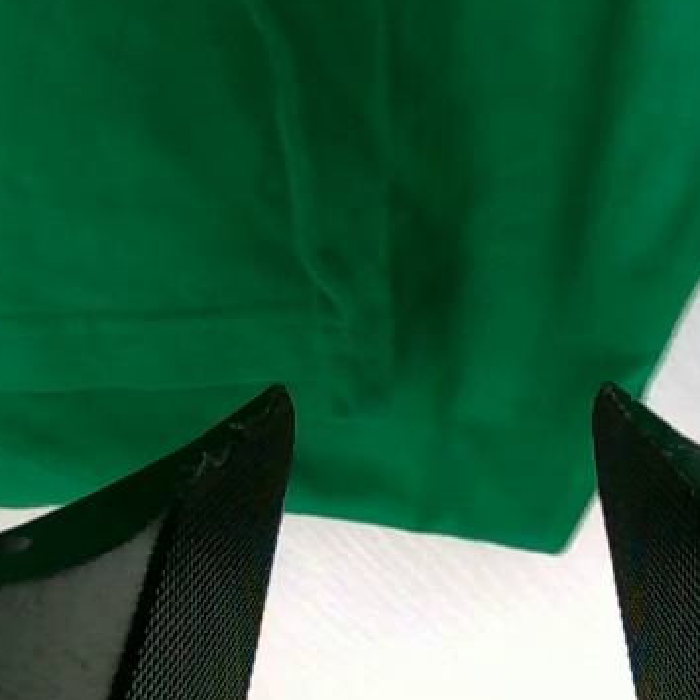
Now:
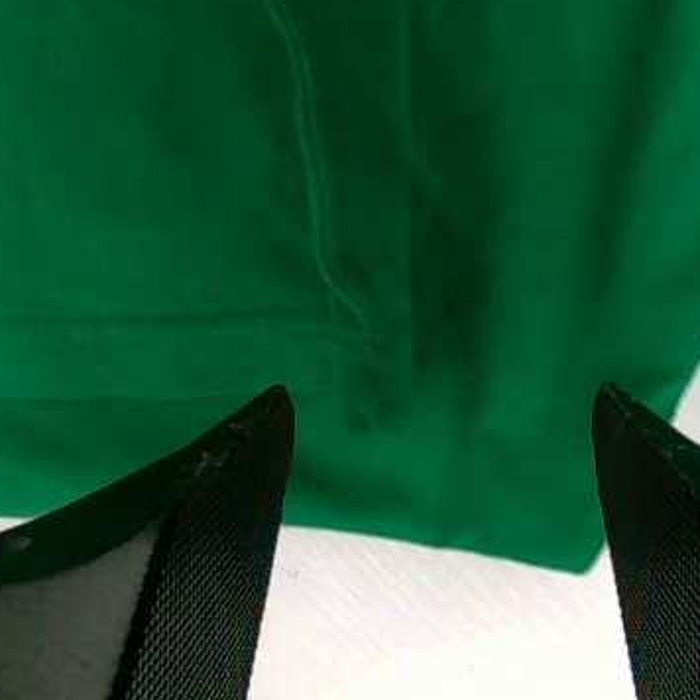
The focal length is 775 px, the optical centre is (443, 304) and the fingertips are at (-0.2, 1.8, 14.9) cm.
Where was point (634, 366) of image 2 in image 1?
[604, 353]
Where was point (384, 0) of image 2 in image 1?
[361, 9]
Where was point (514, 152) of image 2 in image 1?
[486, 151]
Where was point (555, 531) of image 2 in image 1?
[531, 513]
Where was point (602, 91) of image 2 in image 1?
[569, 92]
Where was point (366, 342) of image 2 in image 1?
[346, 329]
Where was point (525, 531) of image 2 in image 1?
[503, 514]
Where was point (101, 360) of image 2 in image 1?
[93, 354]
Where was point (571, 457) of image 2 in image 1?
[546, 442]
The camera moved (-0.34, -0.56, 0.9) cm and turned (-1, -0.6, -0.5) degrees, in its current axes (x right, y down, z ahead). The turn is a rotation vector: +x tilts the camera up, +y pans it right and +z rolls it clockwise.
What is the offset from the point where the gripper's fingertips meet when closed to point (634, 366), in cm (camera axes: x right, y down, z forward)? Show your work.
Same point in image 1: (604, 353)
Lens distortion: small
Corrected for the turn = (604, 353) rotated by (1, 0.6, 0.5) degrees = (612, 341)
Disparity in y = 341 - 366 = -25 px
Pixels from centre = 341 - 304 = 37 px
Depth = (focal length × move down - pixels from centre × move ahead) / disparity = (775 × (-0.56) - 37 × 0.9) / (-25) = (-434 - 33.3) / (-25) = -467.3 / (-25) = 18.7 cm
Right of the camera = (x - centre x) × depth / focal length = (634 - 443) × 18.7 / 775 = 4.6 cm
Down from the camera = (y - centre y) × depth / focal length = (366 - 304) × 18.7 / 775 = 1.5 cm
From the fingertips = (right, down, depth) - fingertips = (4.6, 1.5, 18.7) - (-0.2, 1.8, 14.9) = (4.8, -0.3, 3.8) cm
Between the fingers? no
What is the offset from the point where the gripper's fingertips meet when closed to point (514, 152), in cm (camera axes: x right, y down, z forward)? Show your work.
Same point in image 1: (486, 151)
Lens distortion: small
Corrected for the turn = (486, 151) rotated by (1, 0.6, 0.5) degrees = (496, 137)
Disparity in x = 496 - 514 = -18 px
Pixels from centre = 496 - 443 = 53 px
Depth = (focal length × move right - pixels from centre × move ahead) / disparity = (775 × (-0.34) - 53 × 0.9) / (-18) = (-263.5 - 47.7) / (-18) = -311.2 / (-18) = 17.3 cm
Right of the camera = (x - centre x) × depth / focal length = (514 - 443) × 17.3 / 775 = 1.6 cm
Down from the camera = (y - centre y) × depth / focal length = (152 - 304) × 17.3 / 775 = -3.4 cm
From the fingertips = (right, down, depth) - fingertips = (1.6, -3.4, 17.3) - (-0.2, 1.8, 14.9) = (1.8, -5.2, 2.4) cm
Between the fingers? no
